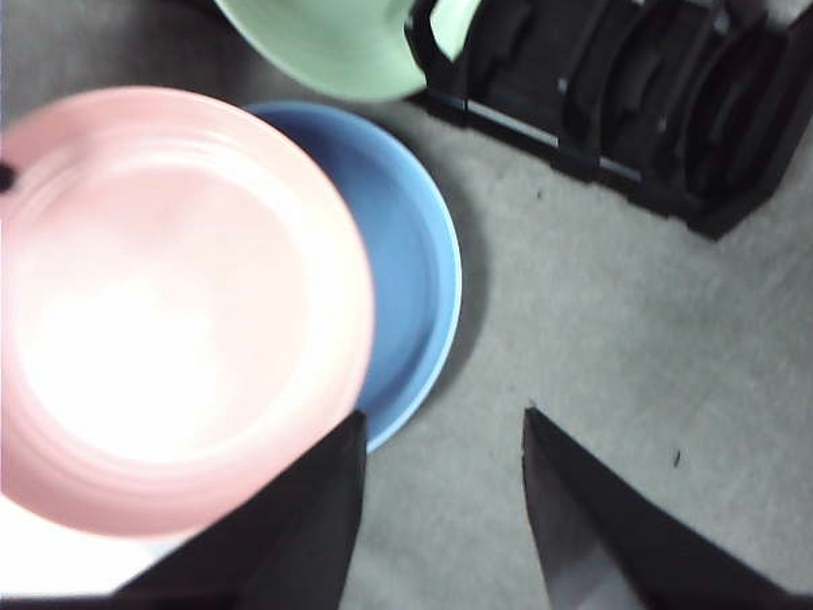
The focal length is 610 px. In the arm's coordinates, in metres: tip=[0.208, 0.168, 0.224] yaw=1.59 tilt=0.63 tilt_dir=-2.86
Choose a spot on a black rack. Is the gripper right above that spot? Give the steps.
Black rack: at (633, 85)
Where the gripper would land: (511, 432)
Gap right in the picture ≈ 0.069 m
Gap up in the picture ≈ 0.183 m
Picture right, in the arm's axes = (cos(yaw), sin(yaw)) = (cos(1.59), sin(1.59)) = (-0.019, 1.000)
Picture up, in the arm's axes = (-sin(yaw), cos(yaw)) = (-1.000, -0.019)
Move = gap right × picture right + gap up × picture up = 0.069 × (-0.019, 1.000) + 0.183 × (-1.000, -0.019) = (-0.184, 0.066) m
New position = tip + move = (0.208, 0.168) + (-0.184, 0.066) = (0.024, 0.234) m
Length of the move = √((-0.184)² + 0.066²) = 0.195 m
Lined up (within 0.02 m)? 0.195 ≥ 0.02, so no
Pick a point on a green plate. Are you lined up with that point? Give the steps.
Green plate: at (323, 24)
Where the gripper would land: (511, 432)
Gap right in the picture ≈ -0.084 m
Gap up in the picture ≈ 0.195 m
Picture right, in the arm's axes = (cos(yaw), sin(yaw)) = (cos(1.59), sin(1.59)) = (-0.019, 1.000)
Picture up, in the arm's axes = (-sin(yaw), cos(yaw)) = (-1.000, -0.019)
Move = gap right × picture right + gap up × picture up = -0.084 × (-0.019, 1.000) + 0.195 × (-1.000, -0.019) = (-0.193, -0.088) m
New position = tip + move = (0.208, 0.168) + (-0.193, -0.088) = (0.015, 0.080) m
Length of the move = √((-0.193)² + (-0.088)²) = 0.212 m
Lined up (within 0.02 m)? 0.212 ≥ 0.02, so no
